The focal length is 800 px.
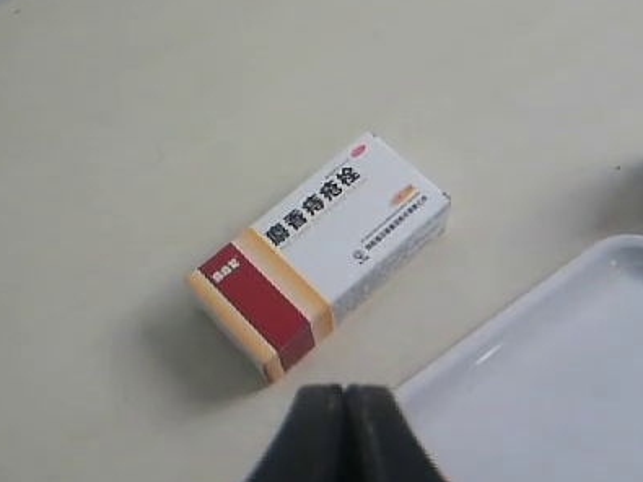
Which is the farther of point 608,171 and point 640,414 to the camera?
point 608,171

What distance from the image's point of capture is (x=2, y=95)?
0.479 m

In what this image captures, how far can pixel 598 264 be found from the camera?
1.308ft

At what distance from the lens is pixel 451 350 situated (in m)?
0.379

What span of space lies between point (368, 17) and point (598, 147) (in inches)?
6.22

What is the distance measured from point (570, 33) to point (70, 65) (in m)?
0.298

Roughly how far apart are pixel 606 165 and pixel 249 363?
0.216m

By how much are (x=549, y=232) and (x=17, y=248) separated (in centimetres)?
28.0

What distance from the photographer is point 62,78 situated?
481 millimetres

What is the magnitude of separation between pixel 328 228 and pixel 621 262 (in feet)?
0.489

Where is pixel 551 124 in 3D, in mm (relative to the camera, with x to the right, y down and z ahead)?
(127, -65, 441)

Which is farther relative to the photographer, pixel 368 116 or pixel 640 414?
pixel 368 116

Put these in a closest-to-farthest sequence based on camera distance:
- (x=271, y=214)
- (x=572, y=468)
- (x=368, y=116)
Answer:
(x=572, y=468)
(x=271, y=214)
(x=368, y=116)

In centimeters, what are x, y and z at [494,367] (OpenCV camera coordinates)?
(8.2, 6.0, 38.2)

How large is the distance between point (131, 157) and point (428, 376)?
0.680 feet

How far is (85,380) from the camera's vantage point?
396mm

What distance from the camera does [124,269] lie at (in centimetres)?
42.1

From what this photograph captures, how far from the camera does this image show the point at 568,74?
456 millimetres

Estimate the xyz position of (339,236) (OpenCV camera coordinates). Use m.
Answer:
(0.009, -0.002, 0.384)

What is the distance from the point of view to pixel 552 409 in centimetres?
37.1

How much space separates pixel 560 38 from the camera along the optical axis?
0.468 meters

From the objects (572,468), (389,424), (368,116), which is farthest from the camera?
(368,116)

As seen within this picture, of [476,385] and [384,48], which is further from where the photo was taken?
[384,48]
